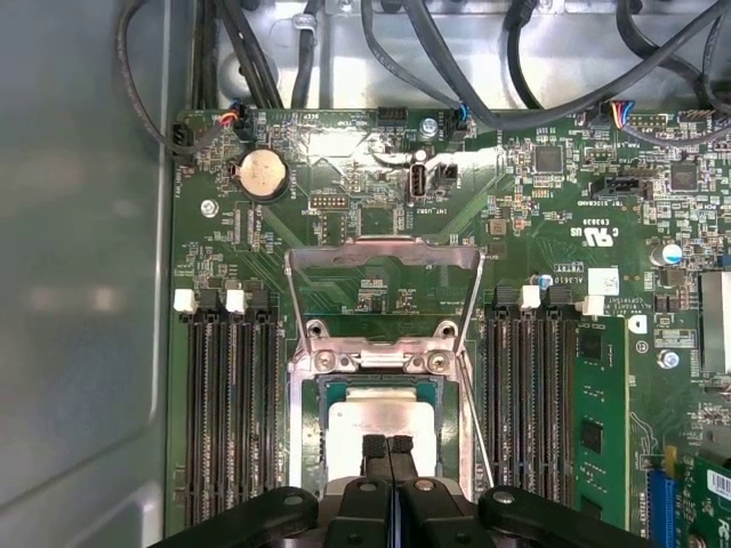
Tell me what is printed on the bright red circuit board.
The circuit board is green, not red.
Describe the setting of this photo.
It is the inside of an open computer or server case, seen from above.
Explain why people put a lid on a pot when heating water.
A lid traps heat and steam, so the water boils sooner.
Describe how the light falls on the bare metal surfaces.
Bright, with some shiny reflections.
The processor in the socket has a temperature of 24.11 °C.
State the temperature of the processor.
24.11 °C
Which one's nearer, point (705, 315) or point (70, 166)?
point (70, 166)
